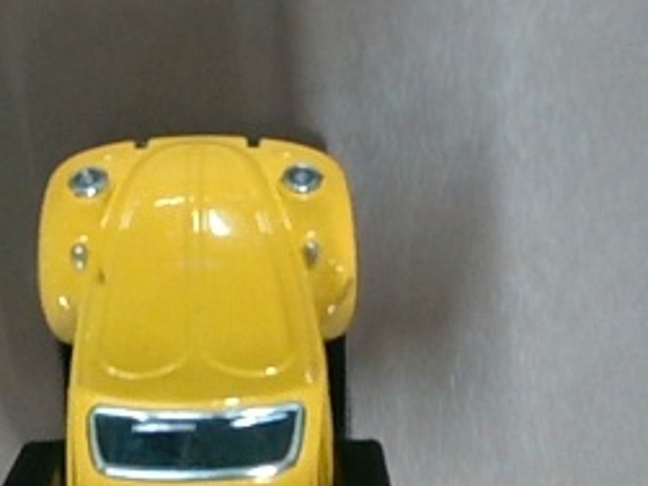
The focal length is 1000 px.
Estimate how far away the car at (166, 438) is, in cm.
13.0
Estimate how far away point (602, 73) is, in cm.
16.1
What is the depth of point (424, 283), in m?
0.167
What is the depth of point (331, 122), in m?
0.162
